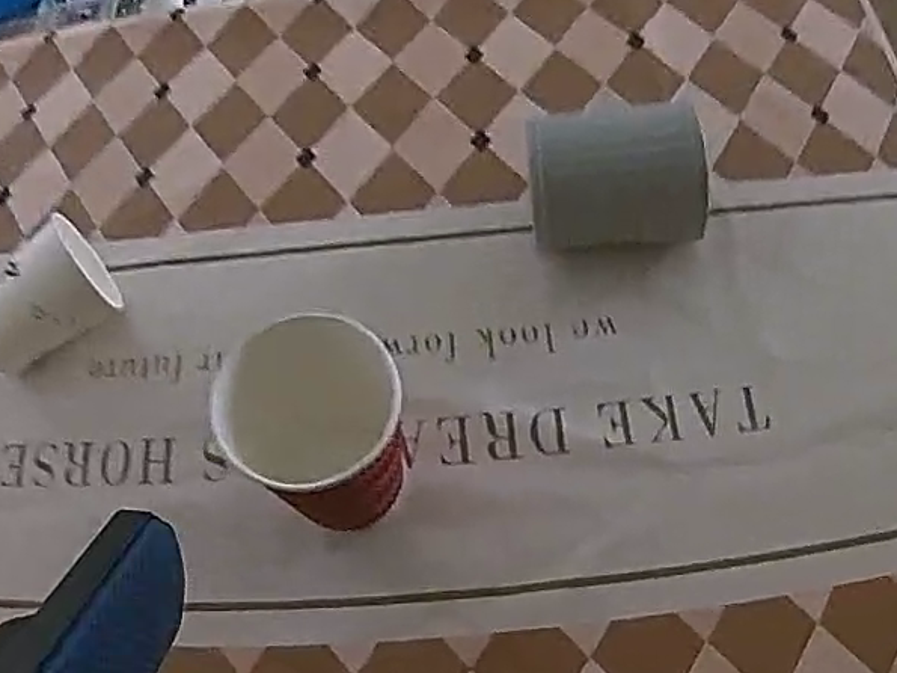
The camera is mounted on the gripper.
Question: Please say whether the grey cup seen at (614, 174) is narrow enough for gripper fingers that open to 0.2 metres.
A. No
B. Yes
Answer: B.

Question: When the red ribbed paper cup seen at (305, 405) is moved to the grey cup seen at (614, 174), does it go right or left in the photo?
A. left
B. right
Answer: B.

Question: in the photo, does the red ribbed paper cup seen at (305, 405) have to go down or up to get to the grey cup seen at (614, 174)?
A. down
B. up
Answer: B.

